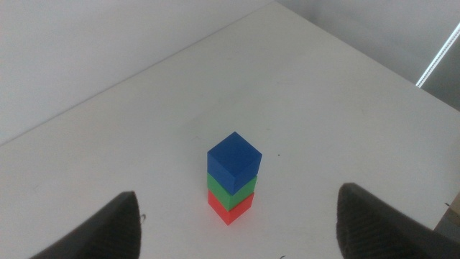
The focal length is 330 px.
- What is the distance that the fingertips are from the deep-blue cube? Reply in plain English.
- About 26.7 centimeters straight-line.
